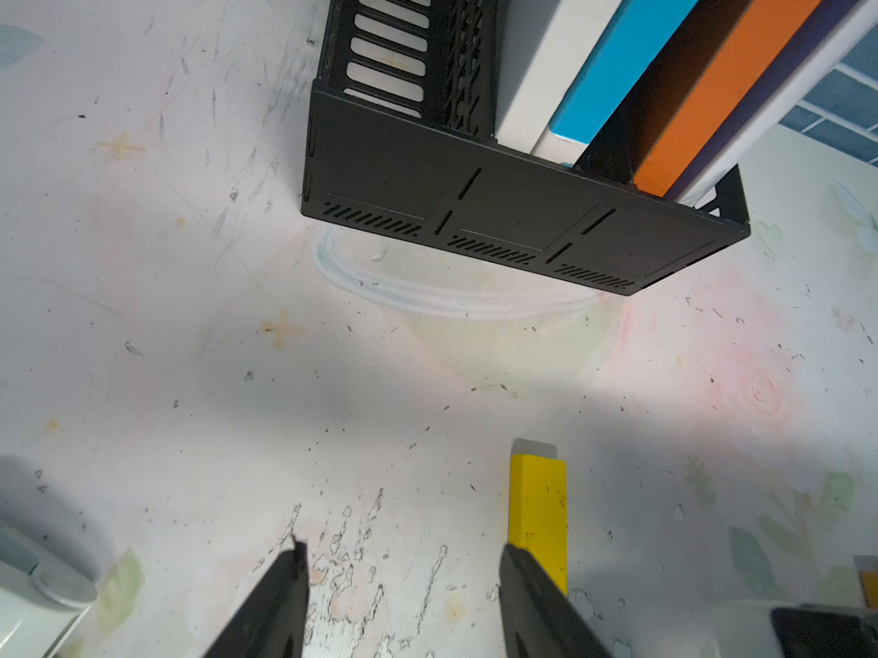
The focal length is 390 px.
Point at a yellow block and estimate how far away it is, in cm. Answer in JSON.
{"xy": [537, 483], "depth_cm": 22.9}
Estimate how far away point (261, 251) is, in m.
0.23
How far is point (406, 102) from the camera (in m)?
0.29
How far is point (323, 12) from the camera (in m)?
0.30
